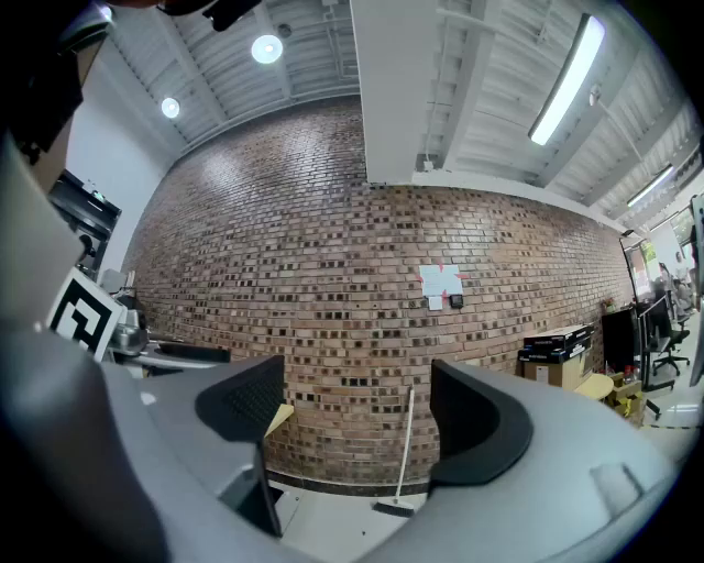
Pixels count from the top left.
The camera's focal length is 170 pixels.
Measured from the camera, the point at (265,200) is 58 inches away.
From the lens, the point at (452,326) is about 38 inches away.
The distance between the camera and the point at (439,238) comes out to 45 inches.
A string stretched from the point at (452,326) to the point at (429,339) would measure 7 inches.
The scene depth at the point at (221,329) is 44 inches.
Of the point at (424,246) and the point at (429,339), the more remote from the camera is the point at (424,246).
From where the picture was taken, the point at (326,385) is about 37 inches away.
